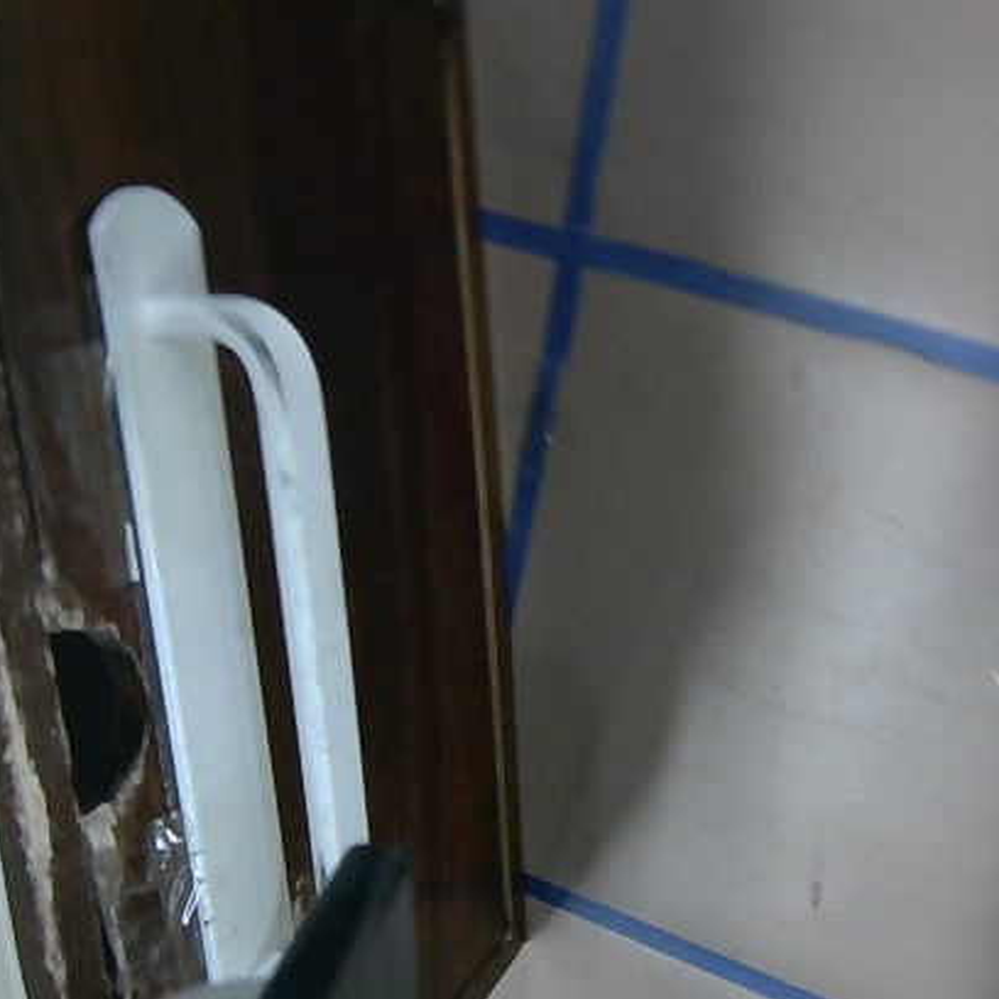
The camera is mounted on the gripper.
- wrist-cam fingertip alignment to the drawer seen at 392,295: Left 9.4 cm; up 8.4 cm
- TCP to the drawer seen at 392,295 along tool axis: 18.5 cm
